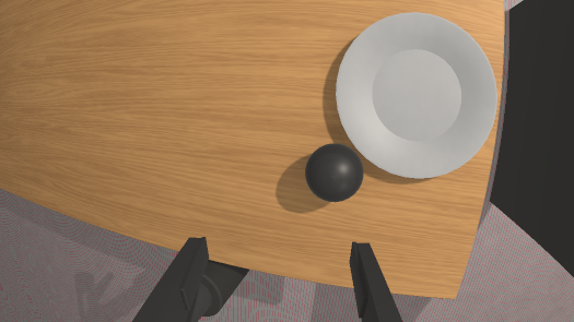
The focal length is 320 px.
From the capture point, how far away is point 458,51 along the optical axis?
0.318m

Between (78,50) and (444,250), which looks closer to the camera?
(444,250)

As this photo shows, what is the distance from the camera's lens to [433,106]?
1.127 ft

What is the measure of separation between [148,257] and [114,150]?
1042mm

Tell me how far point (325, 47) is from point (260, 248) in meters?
0.282

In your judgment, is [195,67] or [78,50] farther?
[78,50]

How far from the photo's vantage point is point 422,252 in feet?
1.243

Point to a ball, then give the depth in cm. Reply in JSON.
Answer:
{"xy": [334, 173], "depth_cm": 32.4}

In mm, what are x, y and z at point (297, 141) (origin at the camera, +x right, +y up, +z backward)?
(14, 25, -395)

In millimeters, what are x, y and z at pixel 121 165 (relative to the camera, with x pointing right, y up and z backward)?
(-270, -6, -472)

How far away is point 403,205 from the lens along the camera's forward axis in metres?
0.376

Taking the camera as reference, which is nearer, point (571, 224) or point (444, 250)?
point (444, 250)

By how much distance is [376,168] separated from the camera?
1.236ft

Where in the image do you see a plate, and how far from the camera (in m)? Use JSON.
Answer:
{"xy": [417, 95], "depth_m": 0.346}

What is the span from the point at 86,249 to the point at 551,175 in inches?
78.21

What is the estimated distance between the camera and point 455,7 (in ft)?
1.044

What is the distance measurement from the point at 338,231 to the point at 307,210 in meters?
0.049

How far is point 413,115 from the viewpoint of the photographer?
351 mm

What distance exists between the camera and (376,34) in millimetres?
334
